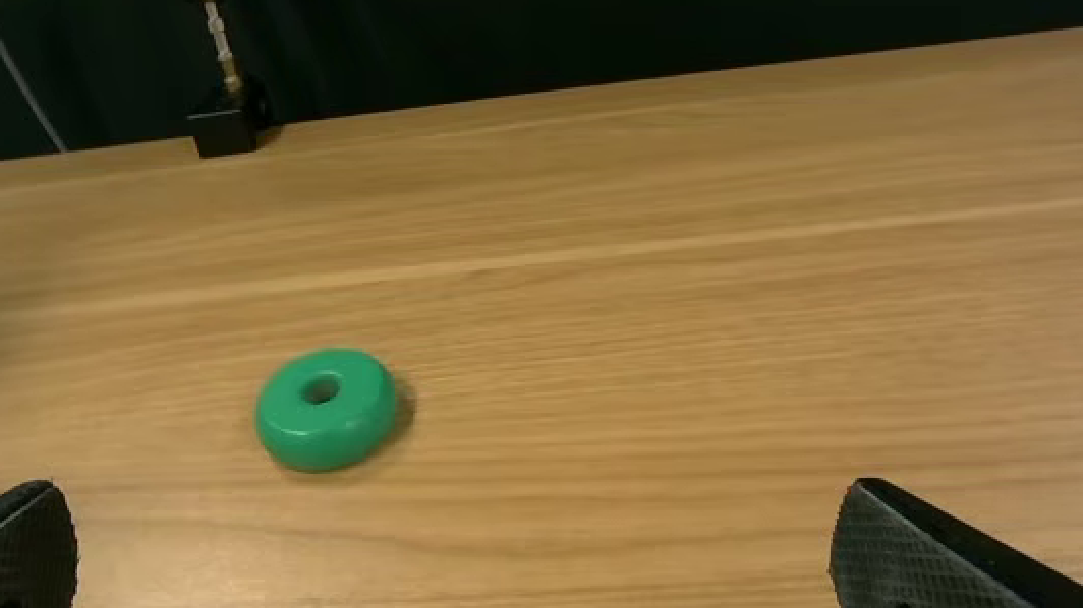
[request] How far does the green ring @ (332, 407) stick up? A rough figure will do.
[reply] 20 mm.
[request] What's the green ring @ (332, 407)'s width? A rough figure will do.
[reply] 56 mm.
